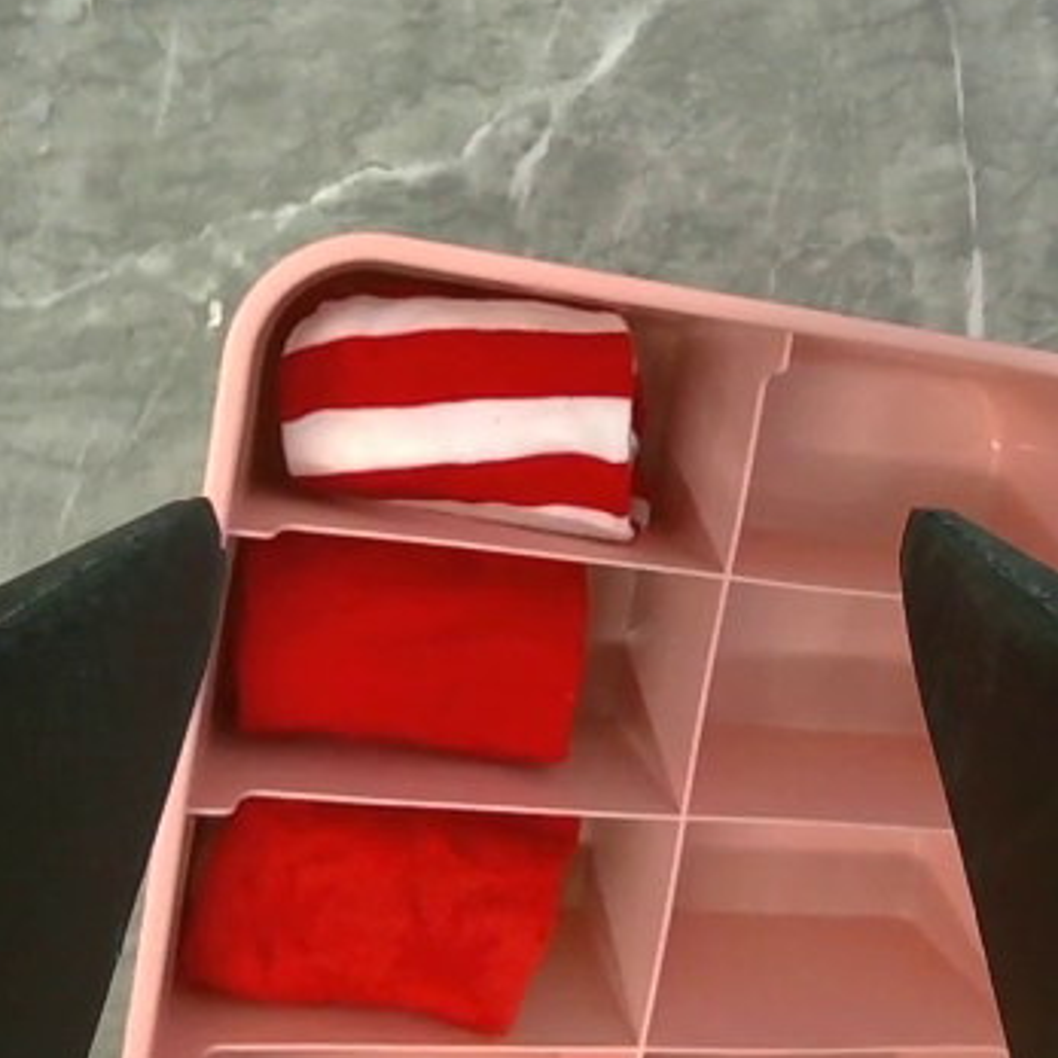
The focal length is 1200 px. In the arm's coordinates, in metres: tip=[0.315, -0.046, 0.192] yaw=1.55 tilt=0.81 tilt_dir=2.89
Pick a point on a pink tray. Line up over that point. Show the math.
Pink tray: at (766, 946)
Where the gripper would land: (451, 419)
Offset right in the image ≈ 0.091 m
Offset up in the image ≈ -0.157 m
Image right, in the arm's axes = (cos(yaw), sin(yaw)) = (cos(1.55), sin(1.55)) = (0.021, 1.000)
Image up, in the arm's axes = (-sin(yaw), cos(yaw)) = (-1.000, 0.021)
Move = offset right × image right + offset up × image up = 0.091 × (0.021, 1.000) + (-0.157) × (-1.000, 0.021) = (0.159, 0.088) m
Goal = tip + move = (0.315, -0.046) + (0.159, 0.088) = (0.474, 0.042) m
Length of the move = √(0.159² + 0.088²) = 0.182 m
Already lined up (within 0.02 m)? 0.182 ≥ 0.02, so no
